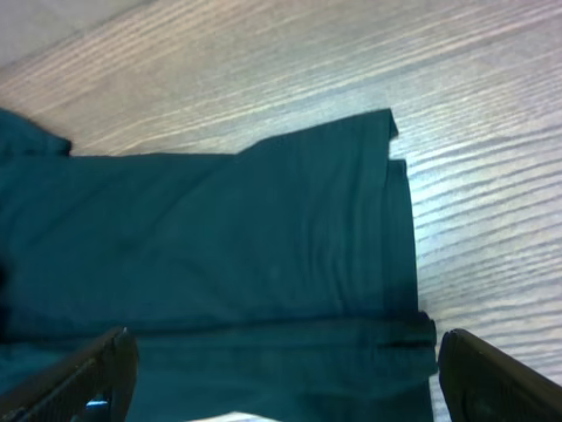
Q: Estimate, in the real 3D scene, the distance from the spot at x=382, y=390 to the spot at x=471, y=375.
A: 9.7 in
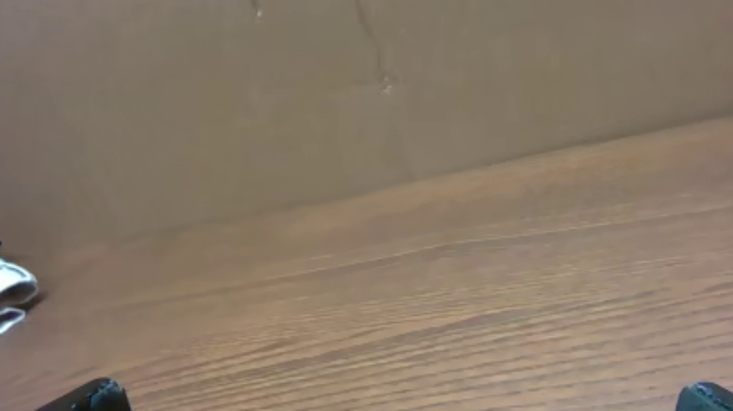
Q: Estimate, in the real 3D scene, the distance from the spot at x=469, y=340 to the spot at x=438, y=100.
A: 11.4 in
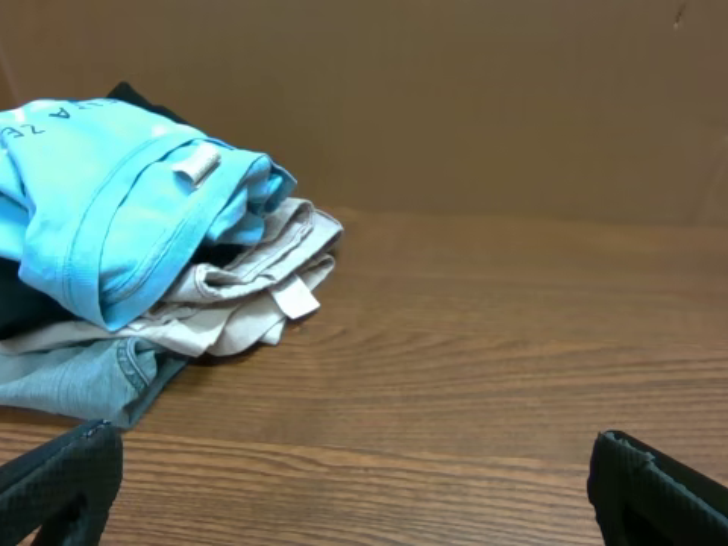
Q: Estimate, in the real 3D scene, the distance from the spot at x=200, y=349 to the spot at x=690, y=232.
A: 22.1 in
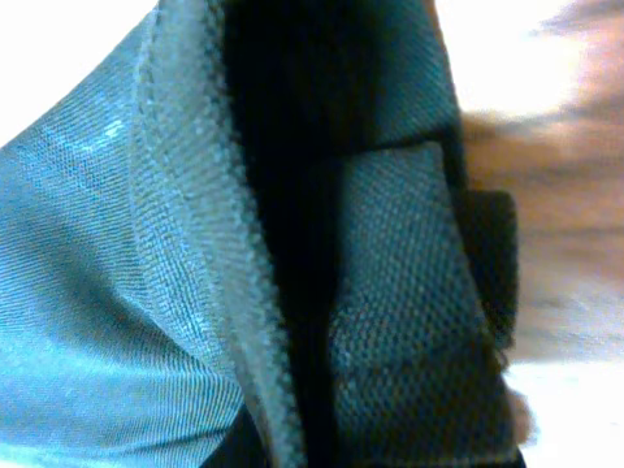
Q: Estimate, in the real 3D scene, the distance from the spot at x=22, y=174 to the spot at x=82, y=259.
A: 1.1 in
